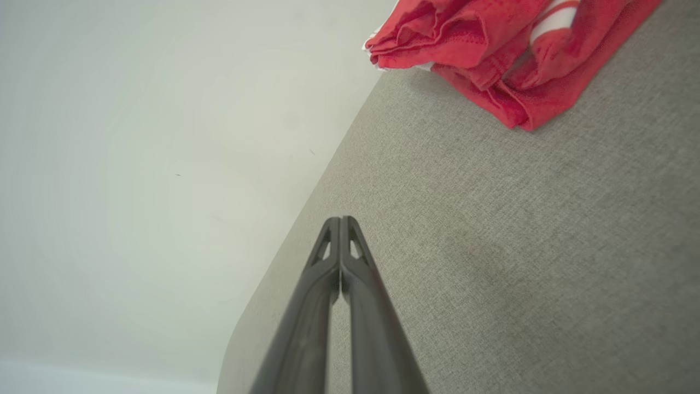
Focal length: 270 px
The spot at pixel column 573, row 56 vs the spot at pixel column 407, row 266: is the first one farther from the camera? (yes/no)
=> no
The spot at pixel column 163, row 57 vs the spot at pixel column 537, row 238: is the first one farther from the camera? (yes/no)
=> yes
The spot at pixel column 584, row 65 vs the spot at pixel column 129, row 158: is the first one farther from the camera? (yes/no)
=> no
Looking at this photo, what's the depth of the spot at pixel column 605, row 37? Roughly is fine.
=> ~126 mm
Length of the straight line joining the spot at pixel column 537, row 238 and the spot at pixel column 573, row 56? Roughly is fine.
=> ~93 mm
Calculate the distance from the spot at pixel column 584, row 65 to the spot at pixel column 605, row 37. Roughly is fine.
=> ~15 mm
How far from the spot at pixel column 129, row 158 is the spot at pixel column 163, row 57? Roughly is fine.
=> ~226 mm
